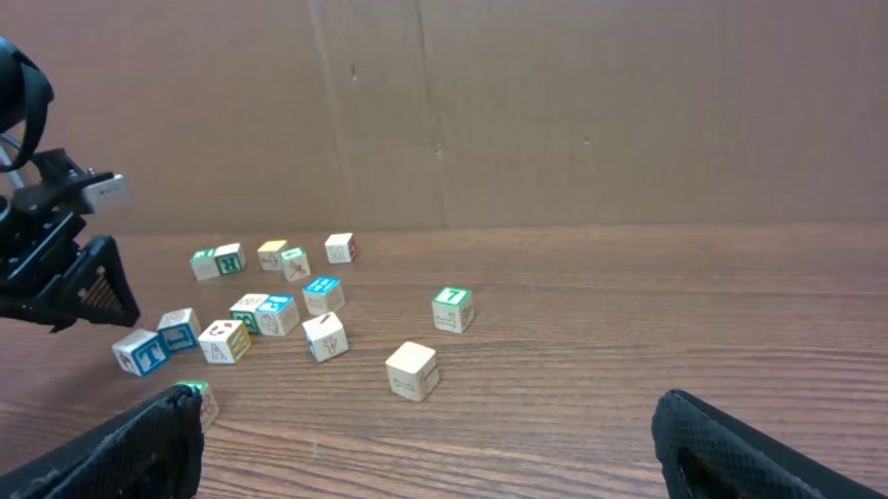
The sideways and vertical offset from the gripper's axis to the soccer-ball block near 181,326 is 26.0 cm left and 18.5 cm down.
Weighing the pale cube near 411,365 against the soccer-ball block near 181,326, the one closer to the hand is the pale cube.
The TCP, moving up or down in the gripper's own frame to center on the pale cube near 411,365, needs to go 15.4 cm down.
